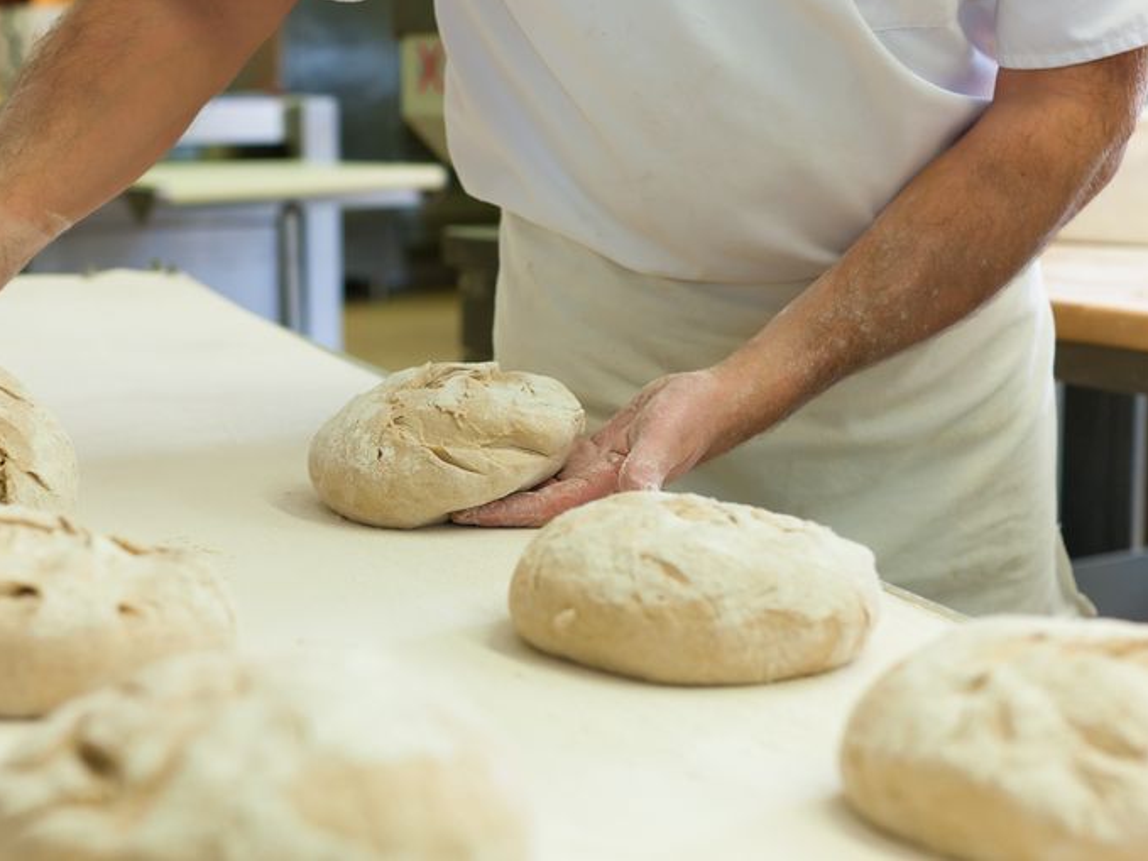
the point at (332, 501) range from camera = 1.60 m
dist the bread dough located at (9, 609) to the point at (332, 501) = 0.36 m
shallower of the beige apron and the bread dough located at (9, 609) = The bread dough
